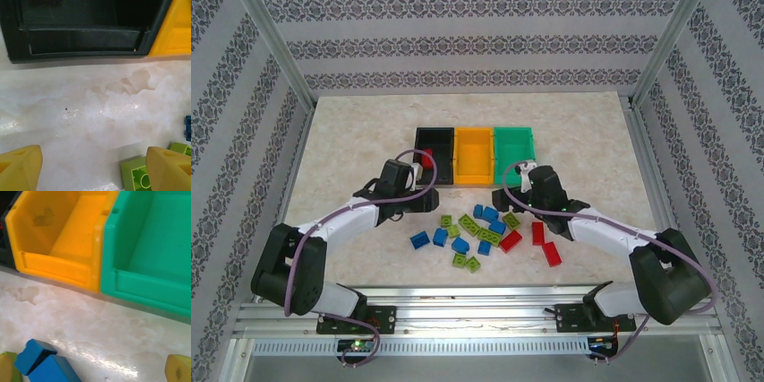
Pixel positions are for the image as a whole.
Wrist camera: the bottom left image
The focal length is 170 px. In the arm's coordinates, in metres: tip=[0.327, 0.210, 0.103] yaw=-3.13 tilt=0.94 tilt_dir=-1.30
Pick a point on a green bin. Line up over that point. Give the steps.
Green bin: at (167, 292)
Going straight down, the gripper lands at: (118, 370)
Error right in the image ~ 0.054 m
Error up in the image ~ 0.058 m
Image right, in the arm's axes = (cos(yaw), sin(yaw)) = (cos(-3.13), sin(-3.13)) = (-1.000, -0.012)
Image up, in the arm's axes = (-sin(yaw), cos(yaw)) = (0.012, -1.000)
Move = error right * image right + error up * image up = 0.054 * (-1.000, -0.012) + 0.058 * (0.012, -1.000) = (-0.053, -0.059) m
Target = tip + move = (0.327, 0.210) + (-0.053, -0.059) = (0.274, 0.151) m
Distance to move = sqrt((-0.053)**2 + (-0.059)**2) = 0.079 m
Lined up before moving (within 0.02 m)? 0.079 >= 0.02, so no
